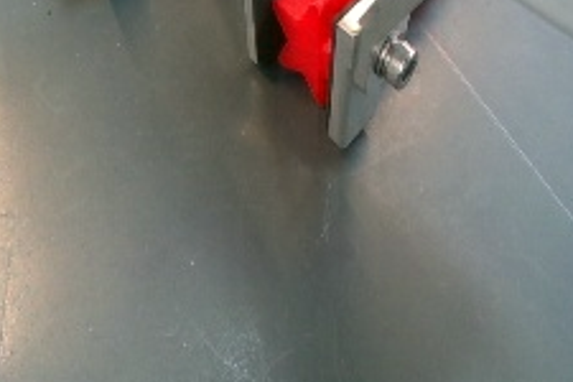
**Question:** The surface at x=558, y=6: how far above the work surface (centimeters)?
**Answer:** 8.1 cm

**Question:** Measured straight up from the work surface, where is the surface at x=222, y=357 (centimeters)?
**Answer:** 0.0 cm

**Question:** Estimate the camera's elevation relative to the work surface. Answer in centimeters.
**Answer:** 12.1 cm

